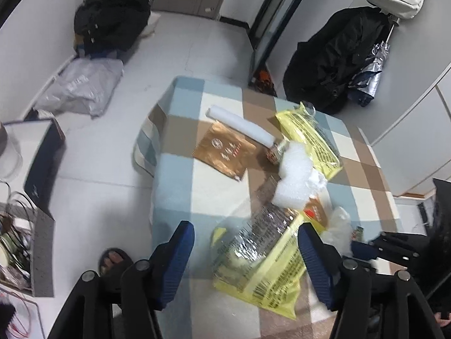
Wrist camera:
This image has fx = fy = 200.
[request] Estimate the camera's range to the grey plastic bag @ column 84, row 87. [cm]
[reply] 51.5 cm.
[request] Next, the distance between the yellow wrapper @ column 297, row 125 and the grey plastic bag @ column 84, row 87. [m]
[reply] 0.777 m.
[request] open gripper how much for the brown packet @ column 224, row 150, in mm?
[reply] 60 mm.
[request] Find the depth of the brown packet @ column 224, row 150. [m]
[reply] 0.223 m.
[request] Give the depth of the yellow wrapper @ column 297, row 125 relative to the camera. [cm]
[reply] 27.8 cm.
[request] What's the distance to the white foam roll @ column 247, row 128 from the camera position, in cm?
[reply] 25.0 cm.
